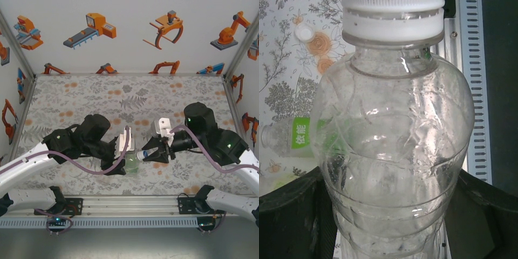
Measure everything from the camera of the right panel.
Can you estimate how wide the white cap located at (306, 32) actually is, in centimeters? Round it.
Approximately 3 cm.
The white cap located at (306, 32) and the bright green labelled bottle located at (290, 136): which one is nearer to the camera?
I'd say the bright green labelled bottle.
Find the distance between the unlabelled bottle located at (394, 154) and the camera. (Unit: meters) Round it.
The unlabelled bottle located at (394, 154) sits about 0.07 m away.
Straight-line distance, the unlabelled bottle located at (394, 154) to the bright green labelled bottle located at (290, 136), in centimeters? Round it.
My estimate is 28 cm.
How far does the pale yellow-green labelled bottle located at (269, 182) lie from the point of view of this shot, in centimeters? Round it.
I'd estimate 32 cm.
